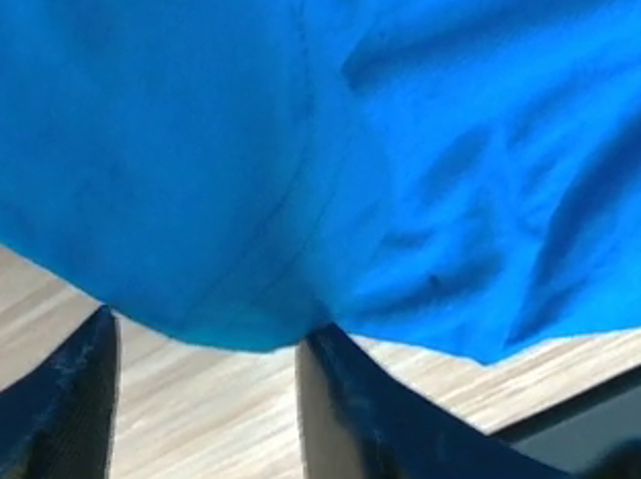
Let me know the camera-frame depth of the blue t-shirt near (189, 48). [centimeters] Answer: Somewhere near 12.1 cm.
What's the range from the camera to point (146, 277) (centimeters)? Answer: Point (146, 277) sits about 14.0 cm away.
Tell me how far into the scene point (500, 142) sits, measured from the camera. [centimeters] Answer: Around 15.1 cm.
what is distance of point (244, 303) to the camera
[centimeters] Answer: Around 14.6 cm.
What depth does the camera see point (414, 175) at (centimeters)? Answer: Looks like 15.0 cm.
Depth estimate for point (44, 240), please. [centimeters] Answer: 13.5 cm, roughly.
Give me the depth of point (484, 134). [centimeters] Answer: The camera is 14.9 cm from point (484, 134).
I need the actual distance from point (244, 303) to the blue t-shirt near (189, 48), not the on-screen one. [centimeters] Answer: That's roughly 4.8 cm.
